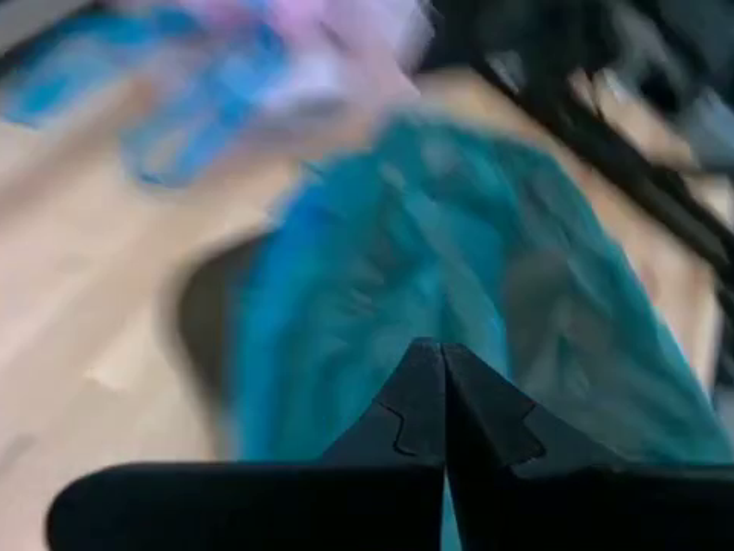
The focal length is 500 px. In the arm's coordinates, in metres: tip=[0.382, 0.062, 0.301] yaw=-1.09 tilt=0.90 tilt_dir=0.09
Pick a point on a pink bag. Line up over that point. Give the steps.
Pink bag: at (321, 48)
Going straight down, the gripper lands at: (237, 477)
Gap right in the image ≈ 0.008 m
Gap up in the image ≈ 0.340 m
Image right, in the arm's axes = (cos(yaw), sin(yaw)) = (cos(-1.09), sin(-1.09)) = (0.462, -0.887)
Image up, in the arm's axes = (-sin(yaw), cos(yaw)) = (0.887, 0.462)
Move = gap right · image right + gap up · image up = 0.008 · (0.462, -0.887) + 0.340 · (0.887, 0.462) = (0.305, 0.150) m
New position = tip + move = (0.382, 0.062) + (0.305, 0.150) = (0.687, 0.212) m
Distance to move = √(0.305² + 0.150²) = 0.340 m
Lined up to begin with (within 0.02 m)? 0.340 ≥ 0.02, so no
